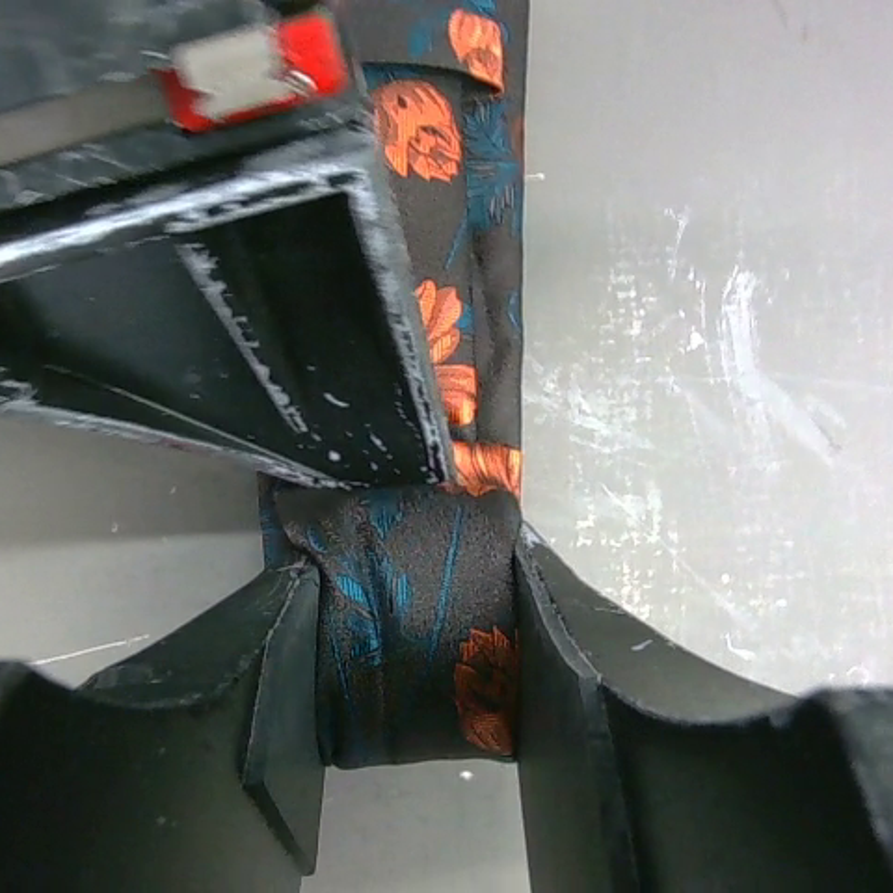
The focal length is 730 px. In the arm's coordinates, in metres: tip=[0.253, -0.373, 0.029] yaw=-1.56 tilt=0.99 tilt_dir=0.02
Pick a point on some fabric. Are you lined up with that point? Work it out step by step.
Fabric: at (417, 661)
Where the gripper would land if it went straight down: (421, 541)
Offset right in the image: about 0.000 m
Offset up in the image: about -0.021 m
Image right, in the arm's axes = (cos(yaw), sin(yaw)) = (cos(-1.56), sin(-1.56)) = (0.011, -1.000)
Image up, in the arm's axes = (-sin(yaw), cos(yaw)) = (1.000, 0.011)
Move = offset right * image right + offset up * image up = 0.000 * (0.011, -1.000) + (-0.021) * (1.000, 0.011) = (-0.021, 0.000) m
Goal = tip + move = (0.253, -0.373) + (-0.021, 0.000) = (0.232, -0.373) m
Length of the move = sqrt((-0.021)^2 + 0.000^2) = 0.021 m
Lined up (within 0.02 m)? 0.021 >= 0.02, so no
